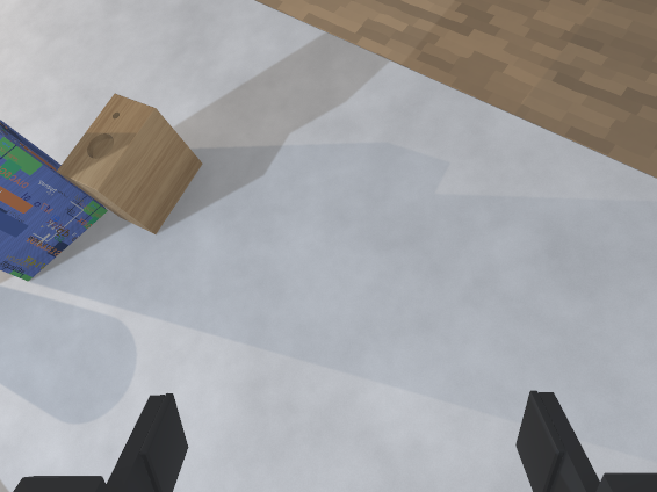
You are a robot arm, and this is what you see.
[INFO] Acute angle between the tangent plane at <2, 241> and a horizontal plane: 90 deg
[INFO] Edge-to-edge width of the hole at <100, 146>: 2 cm
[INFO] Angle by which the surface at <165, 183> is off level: 90 deg
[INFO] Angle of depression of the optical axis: 62 deg
